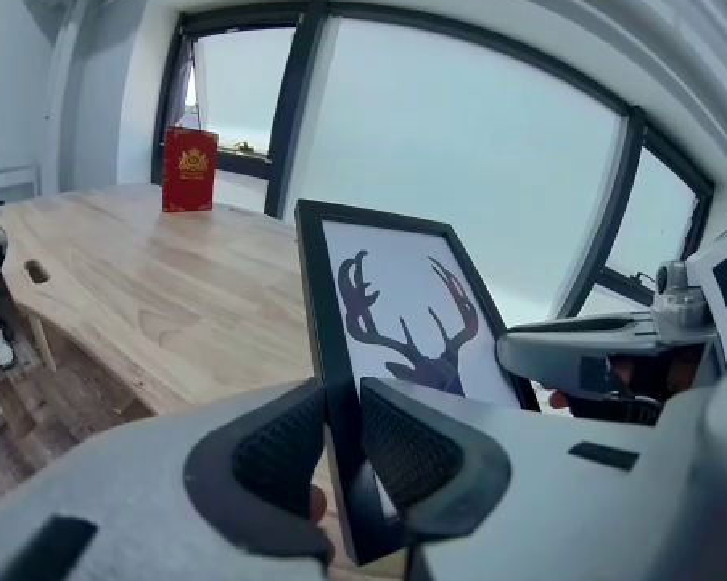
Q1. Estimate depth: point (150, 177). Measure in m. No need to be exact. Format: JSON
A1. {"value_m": 1.09}

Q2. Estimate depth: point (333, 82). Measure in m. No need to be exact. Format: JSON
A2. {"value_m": 0.89}

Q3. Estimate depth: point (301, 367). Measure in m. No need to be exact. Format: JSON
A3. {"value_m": 0.29}

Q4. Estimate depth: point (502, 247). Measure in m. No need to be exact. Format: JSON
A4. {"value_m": 1.11}

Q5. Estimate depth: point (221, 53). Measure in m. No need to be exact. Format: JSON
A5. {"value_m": 0.89}

